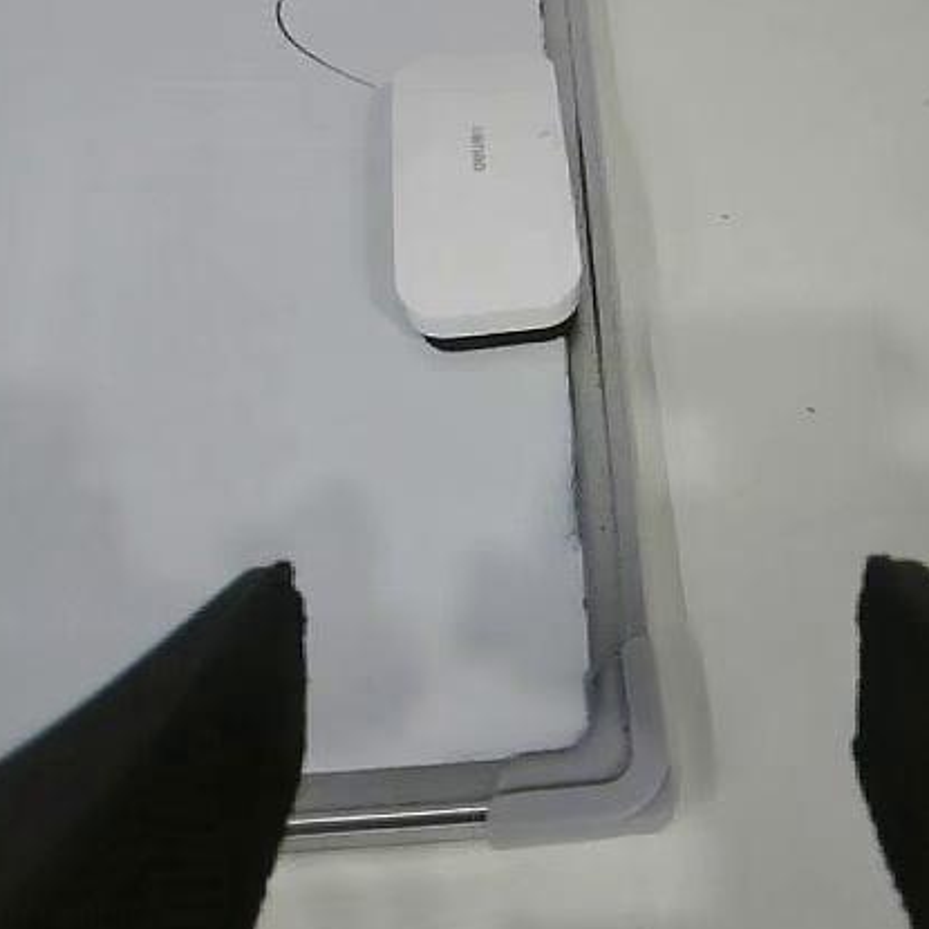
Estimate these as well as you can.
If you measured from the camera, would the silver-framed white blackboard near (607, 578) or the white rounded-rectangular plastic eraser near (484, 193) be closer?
The silver-framed white blackboard sits closer.
